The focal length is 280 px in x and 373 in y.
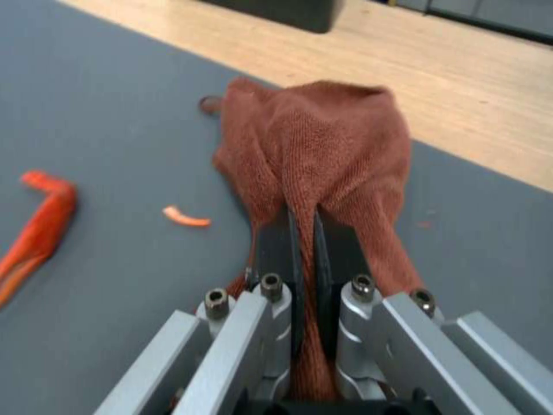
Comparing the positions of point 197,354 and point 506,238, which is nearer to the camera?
point 197,354

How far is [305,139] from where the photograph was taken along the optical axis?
144 mm

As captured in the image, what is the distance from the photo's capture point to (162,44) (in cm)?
30.5

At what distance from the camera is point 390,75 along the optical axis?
0.31 m

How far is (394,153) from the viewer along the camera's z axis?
14.8 centimetres

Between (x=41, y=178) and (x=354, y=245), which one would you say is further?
(x=41, y=178)

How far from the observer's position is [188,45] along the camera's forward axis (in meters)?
0.32

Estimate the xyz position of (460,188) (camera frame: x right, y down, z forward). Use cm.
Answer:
(13.4, -1.1, 20.3)

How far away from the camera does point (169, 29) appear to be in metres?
0.34

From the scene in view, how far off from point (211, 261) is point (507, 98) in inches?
13.34

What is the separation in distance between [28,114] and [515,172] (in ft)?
1.29

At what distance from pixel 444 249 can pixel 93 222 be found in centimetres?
21.3

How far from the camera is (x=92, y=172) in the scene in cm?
18.9

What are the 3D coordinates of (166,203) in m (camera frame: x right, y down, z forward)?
(-0.072, -0.003, 0.178)

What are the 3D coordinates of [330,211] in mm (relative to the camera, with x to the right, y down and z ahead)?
(25, 1, 134)

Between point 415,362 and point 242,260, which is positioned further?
point 242,260

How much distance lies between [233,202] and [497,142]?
0.24 metres

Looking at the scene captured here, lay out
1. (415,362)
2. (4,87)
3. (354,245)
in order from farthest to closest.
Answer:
(4,87) → (354,245) → (415,362)

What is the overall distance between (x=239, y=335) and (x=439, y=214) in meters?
0.17

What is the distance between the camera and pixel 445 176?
0.690ft

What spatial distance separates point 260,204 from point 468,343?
0.10m

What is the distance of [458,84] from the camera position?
0.31 metres

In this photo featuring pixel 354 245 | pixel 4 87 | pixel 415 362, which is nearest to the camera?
pixel 415 362
